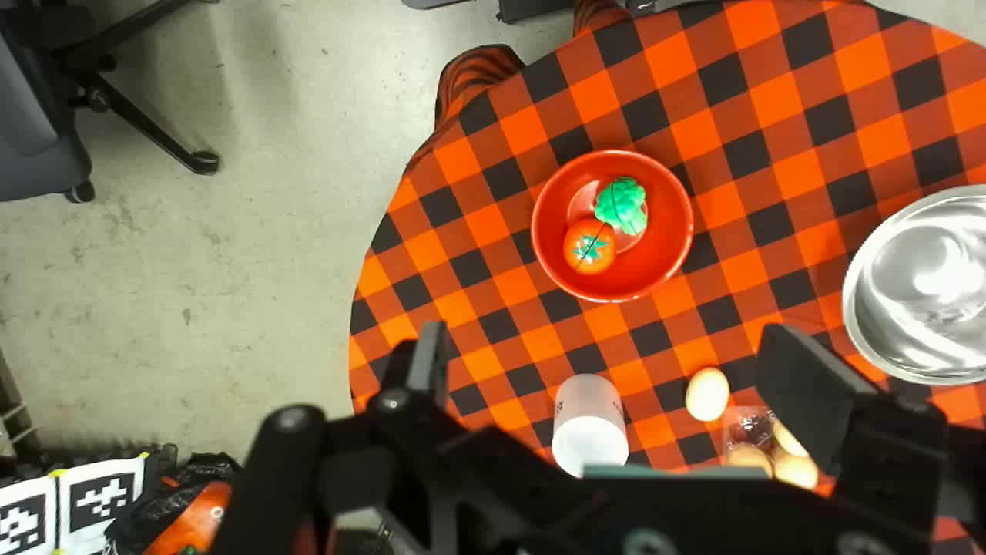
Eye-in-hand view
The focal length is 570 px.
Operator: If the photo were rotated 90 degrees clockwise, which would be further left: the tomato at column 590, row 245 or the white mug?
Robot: the white mug
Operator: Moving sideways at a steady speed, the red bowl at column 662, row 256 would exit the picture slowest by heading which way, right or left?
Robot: left
